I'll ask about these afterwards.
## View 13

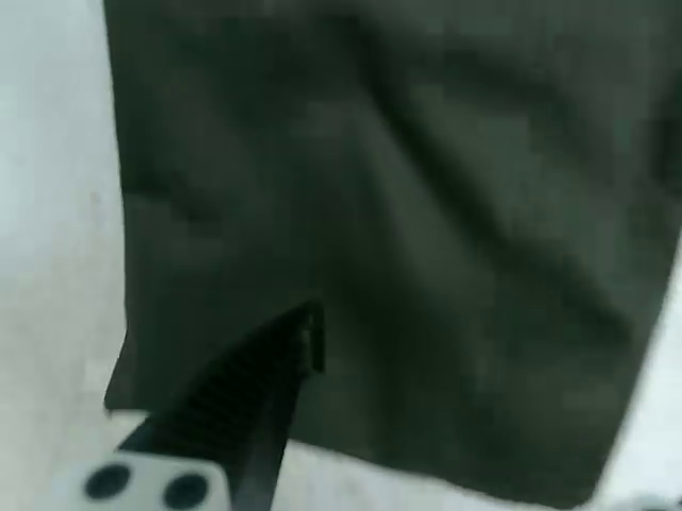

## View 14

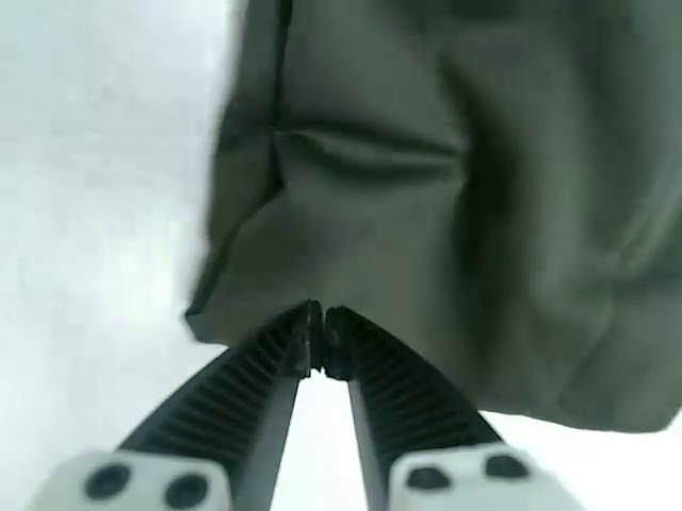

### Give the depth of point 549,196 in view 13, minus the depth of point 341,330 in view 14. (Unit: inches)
1.1 in.

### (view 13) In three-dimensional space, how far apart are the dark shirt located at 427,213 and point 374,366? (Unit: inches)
2.3 in.

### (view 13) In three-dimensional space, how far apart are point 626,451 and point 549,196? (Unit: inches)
3.9 in.

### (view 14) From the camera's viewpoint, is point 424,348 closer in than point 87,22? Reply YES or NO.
NO.

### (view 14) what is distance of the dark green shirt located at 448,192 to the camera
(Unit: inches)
6.4 in.

